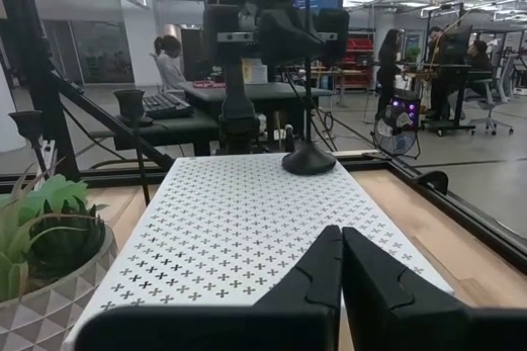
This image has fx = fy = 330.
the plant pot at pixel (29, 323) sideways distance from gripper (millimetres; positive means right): -198
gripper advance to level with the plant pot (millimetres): 74
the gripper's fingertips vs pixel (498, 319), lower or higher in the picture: higher
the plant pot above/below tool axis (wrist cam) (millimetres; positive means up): -108
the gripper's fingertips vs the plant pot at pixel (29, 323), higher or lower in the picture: higher
